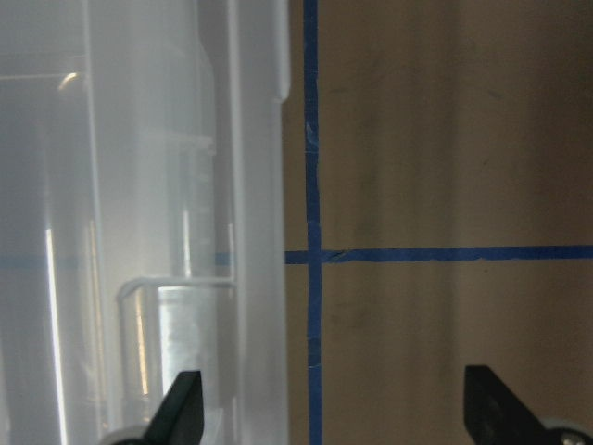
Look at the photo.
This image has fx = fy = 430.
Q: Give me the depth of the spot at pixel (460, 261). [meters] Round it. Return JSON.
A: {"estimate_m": 0.32}
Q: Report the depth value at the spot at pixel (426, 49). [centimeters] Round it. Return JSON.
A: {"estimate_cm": 30}
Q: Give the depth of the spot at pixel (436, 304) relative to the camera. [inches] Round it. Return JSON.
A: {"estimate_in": 13}
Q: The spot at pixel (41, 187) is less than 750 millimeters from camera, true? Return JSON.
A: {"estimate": true}
